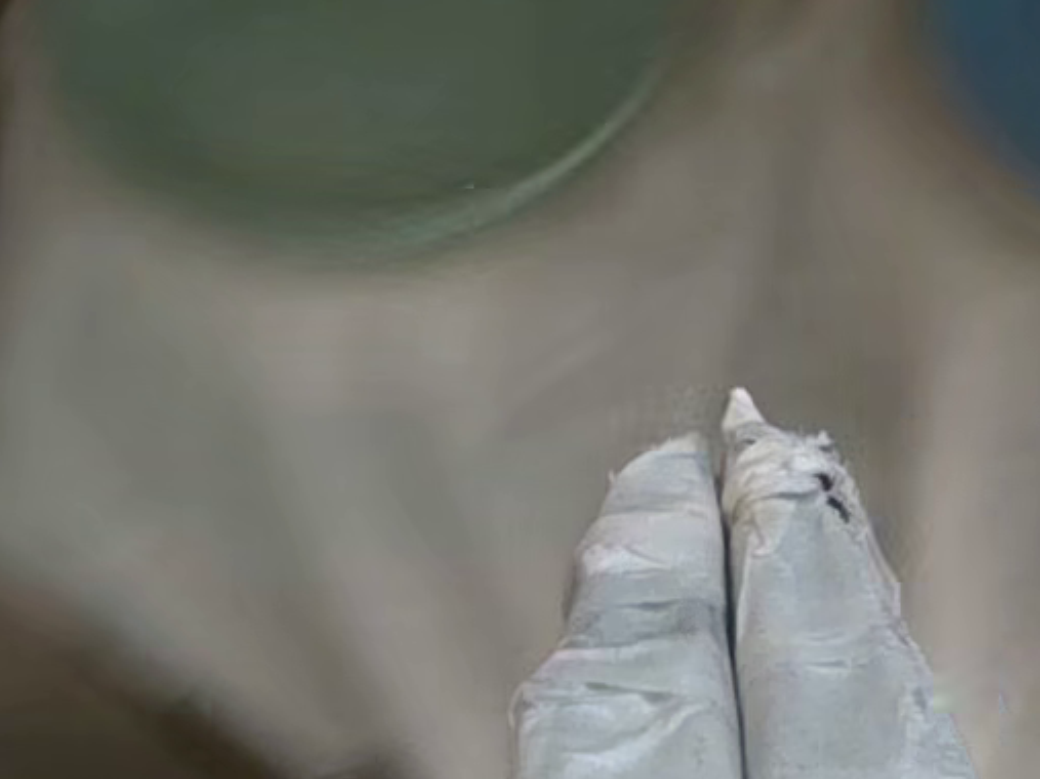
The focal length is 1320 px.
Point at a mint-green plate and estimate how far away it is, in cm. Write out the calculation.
Pixel: (364, 17)
Edge pixels: (46, 24), (675, 24)
Size in pixels = 675 − 46 = 629 px
Actual size ≈ 19.8 cm
Distance = focal length × actual size ÷ size in pixels = 1320 × 19.8 ÷ 629 = 41.6 cm
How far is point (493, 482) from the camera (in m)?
0.40
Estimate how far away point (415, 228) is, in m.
0.37
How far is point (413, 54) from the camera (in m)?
0.42
